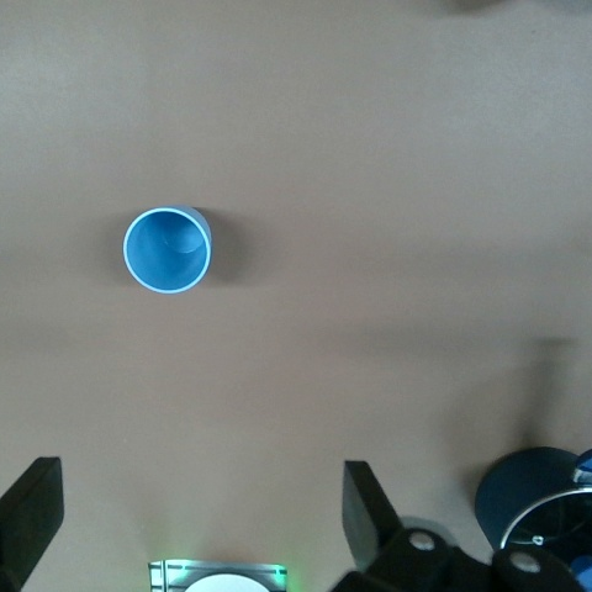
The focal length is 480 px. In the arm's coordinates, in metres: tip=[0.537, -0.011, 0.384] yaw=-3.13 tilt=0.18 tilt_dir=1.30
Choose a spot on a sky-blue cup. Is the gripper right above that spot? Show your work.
Sky-blue cup: pixel (168, 239)
Going straight down, the gripper lands at: (241, 254)
Gap right in the image ~ -0.081 m
Gap up in the image ~ 0.017 m
Image right, in the arm's axes = (cos(yaw), sin(yaw)) = (cos(-3.13), sin(-3.13)) = (-1.000, -0.012)
Image up, in the arm's axes = (-sin(yaw), cos(yaw)) = (0.012, -1.000)
Move = gap right * image right + gap up * image up = -0.081 * (-1.000, -0.012) + 0.017 * (0.012, -1.000) = (0.081, -0.016) m
Target = tip + move = (0.537, -0.011) + (0.081, -0.016) = (0.618, -0.027) m
Distance to move = sqrt(0.081**2 + (-0.016)**2) = 0.083 m
Lined up (within 0.02 m)? 0.083 >= 0.02, so no
